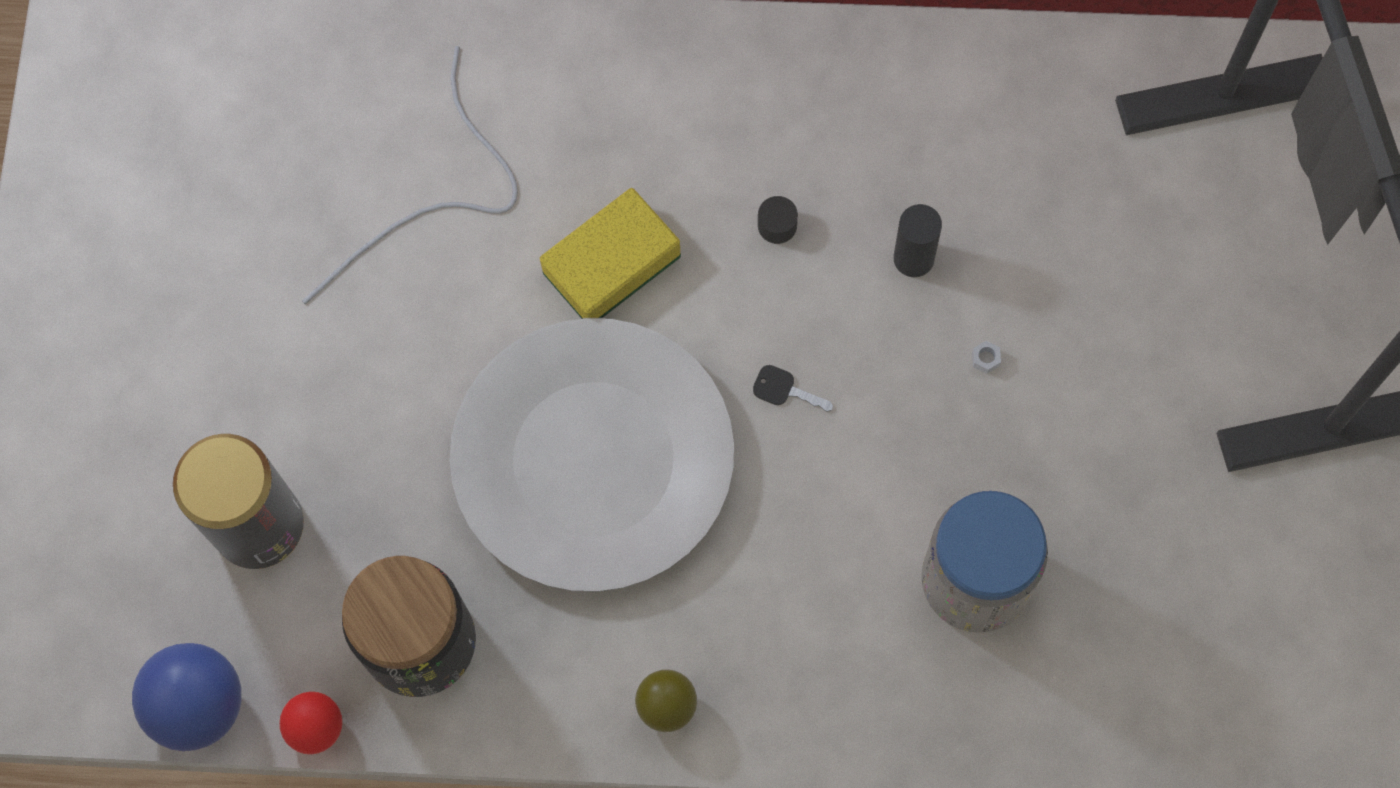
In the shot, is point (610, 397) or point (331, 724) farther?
point (610, 397)

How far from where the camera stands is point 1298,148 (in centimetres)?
148.9

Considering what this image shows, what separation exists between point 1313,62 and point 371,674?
832mm

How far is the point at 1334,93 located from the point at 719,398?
0.471 m

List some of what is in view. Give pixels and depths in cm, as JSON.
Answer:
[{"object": "cap", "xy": [777, 219], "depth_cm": 162.7}, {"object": "ball", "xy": [310, 722], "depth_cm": 149.8}]

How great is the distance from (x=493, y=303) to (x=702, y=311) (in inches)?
6.09

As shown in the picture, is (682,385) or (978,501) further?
(682,385)

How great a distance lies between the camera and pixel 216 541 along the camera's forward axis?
4.931 ft

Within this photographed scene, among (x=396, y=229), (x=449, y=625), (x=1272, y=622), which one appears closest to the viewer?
(x=449, y=625)

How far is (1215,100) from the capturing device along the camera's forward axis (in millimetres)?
1661

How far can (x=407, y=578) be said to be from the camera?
146.5cm

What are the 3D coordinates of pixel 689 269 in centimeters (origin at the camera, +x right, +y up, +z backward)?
(-0.8, 9.2, -164.0)

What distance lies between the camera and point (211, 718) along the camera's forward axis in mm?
1484

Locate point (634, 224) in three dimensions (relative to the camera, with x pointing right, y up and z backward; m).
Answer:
(-0.048, 0.124, -1.618)

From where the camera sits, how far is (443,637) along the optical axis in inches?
57.21

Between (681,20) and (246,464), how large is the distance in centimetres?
49.8

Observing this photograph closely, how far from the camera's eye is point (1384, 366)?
1.439m

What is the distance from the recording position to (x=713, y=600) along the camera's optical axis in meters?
1.562
